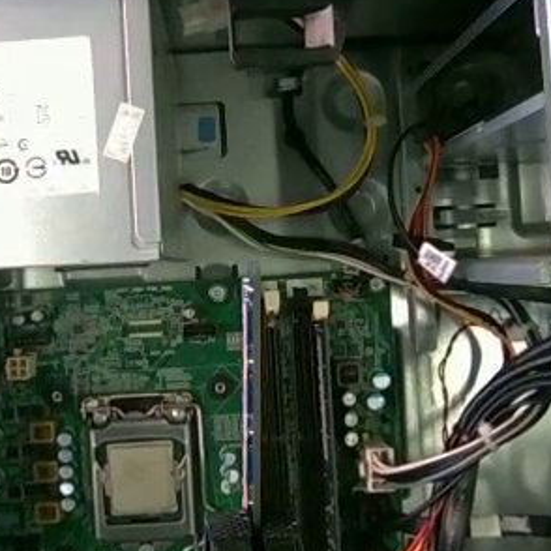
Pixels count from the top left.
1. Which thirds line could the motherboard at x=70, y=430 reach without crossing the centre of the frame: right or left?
left
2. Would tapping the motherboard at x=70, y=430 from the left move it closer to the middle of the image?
yes
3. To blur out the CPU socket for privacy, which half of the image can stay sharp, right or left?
right
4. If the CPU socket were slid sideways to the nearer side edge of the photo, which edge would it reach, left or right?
left
